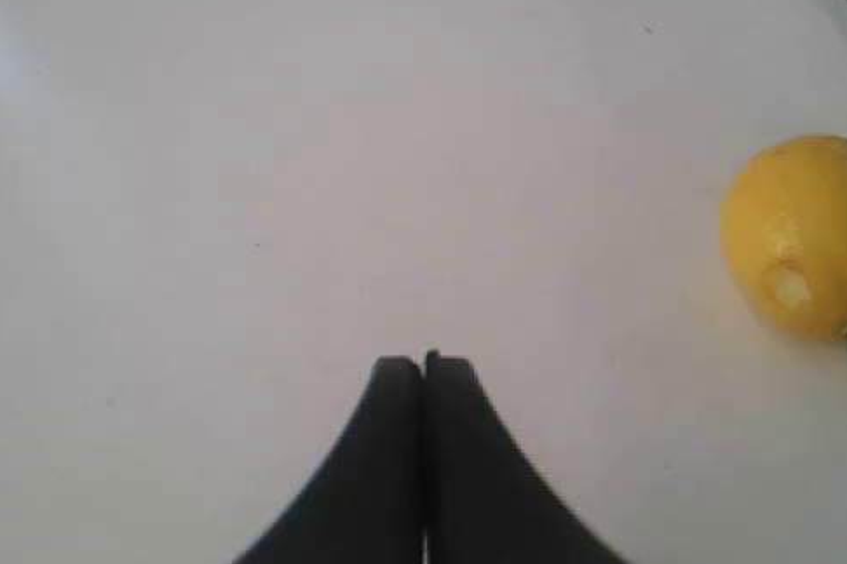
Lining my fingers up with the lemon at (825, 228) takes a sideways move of 11 centimeters to the right.
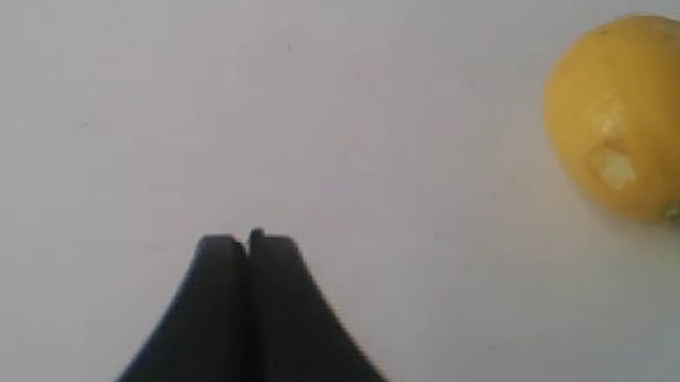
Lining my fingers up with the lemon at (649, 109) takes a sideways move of 11 centimeters to the right.
